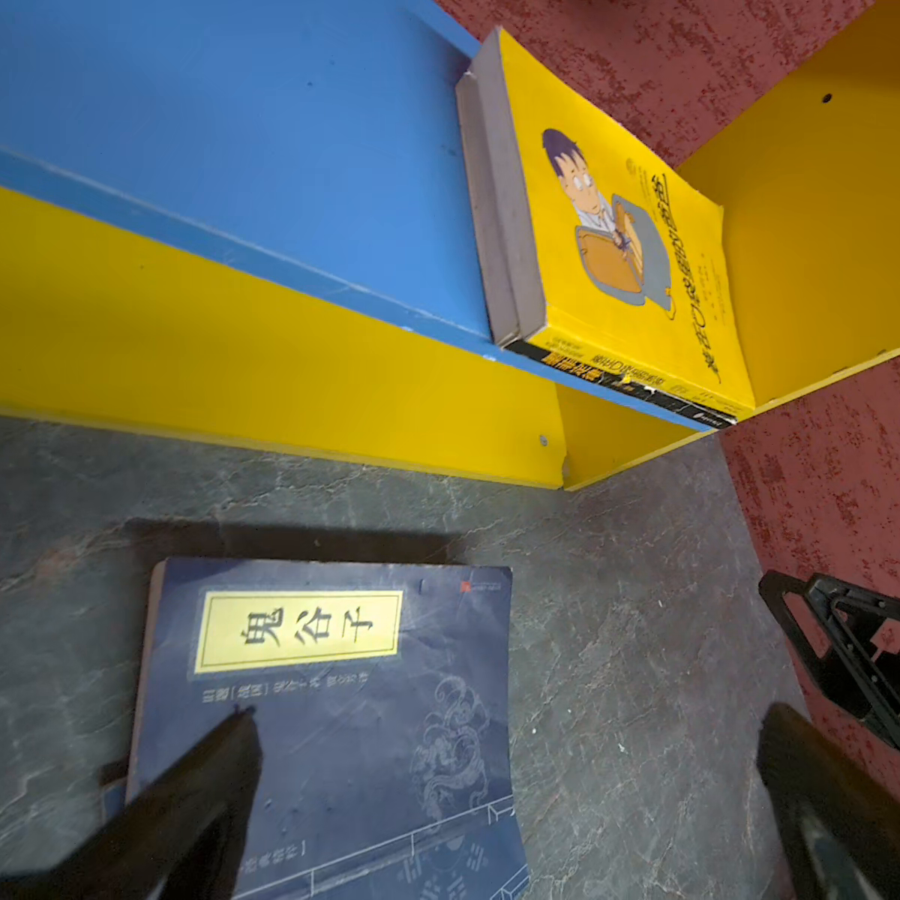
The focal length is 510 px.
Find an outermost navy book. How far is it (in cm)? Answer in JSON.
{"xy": [358, 651], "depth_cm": 25.3}
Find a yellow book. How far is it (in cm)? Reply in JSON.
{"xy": [598, 235], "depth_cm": 24.1}
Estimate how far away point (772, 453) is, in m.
0.75
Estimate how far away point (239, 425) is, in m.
0.26
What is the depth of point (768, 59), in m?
0.52
